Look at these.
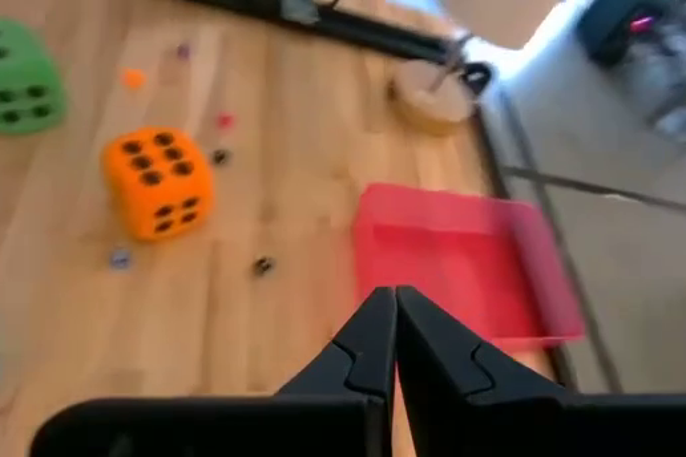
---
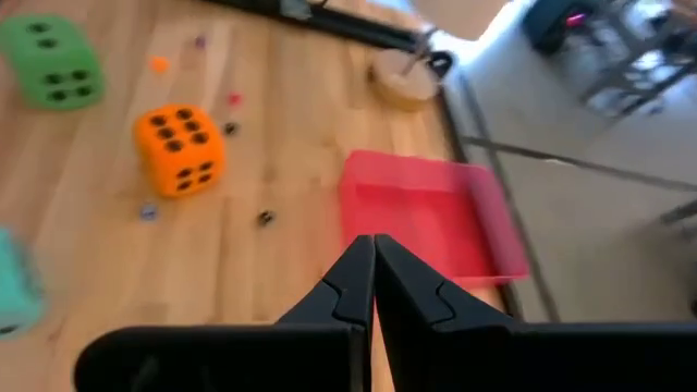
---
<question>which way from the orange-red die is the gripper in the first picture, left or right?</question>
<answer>Right.</answer>
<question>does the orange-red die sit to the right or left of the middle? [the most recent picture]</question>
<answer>Left.</answer>
